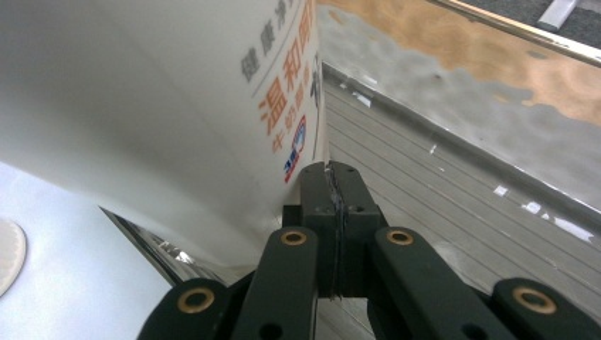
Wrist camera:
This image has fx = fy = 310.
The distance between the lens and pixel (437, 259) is 6.3 cm.
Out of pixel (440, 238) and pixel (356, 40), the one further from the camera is pixel (356, 40).
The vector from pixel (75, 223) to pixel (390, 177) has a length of 19.2 cm.
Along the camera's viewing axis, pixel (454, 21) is 13.4 cm out.
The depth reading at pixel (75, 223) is 18.8 cm.
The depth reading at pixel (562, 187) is 16.1 cm.
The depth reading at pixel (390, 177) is 17.8 cm.
